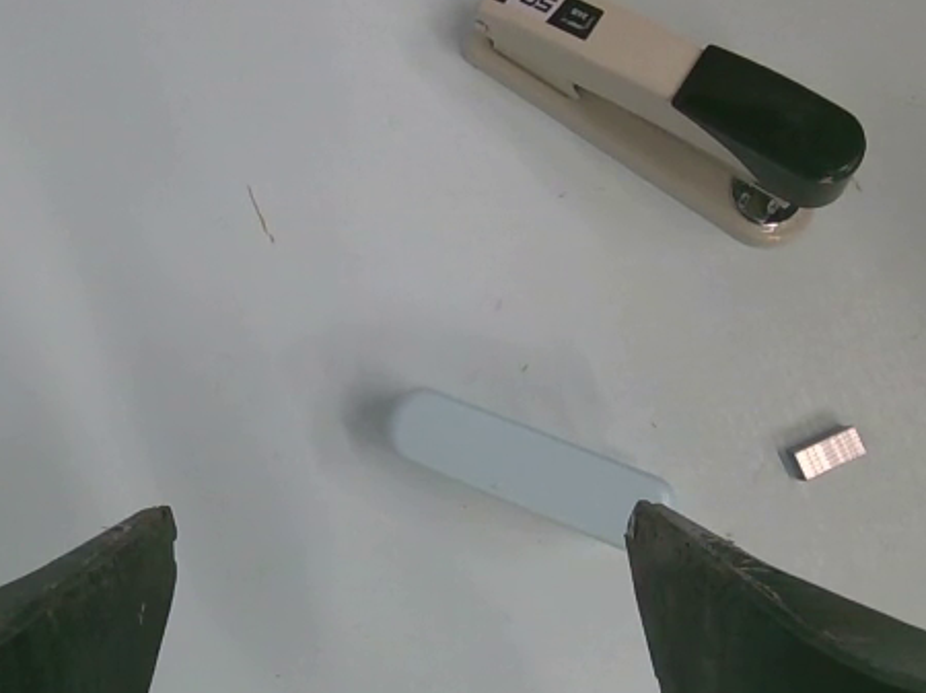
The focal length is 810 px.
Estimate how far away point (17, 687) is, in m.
0.09
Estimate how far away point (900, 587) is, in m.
0.32
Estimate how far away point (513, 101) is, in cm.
32.2
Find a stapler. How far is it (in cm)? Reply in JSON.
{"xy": [735, 138], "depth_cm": 26.7}
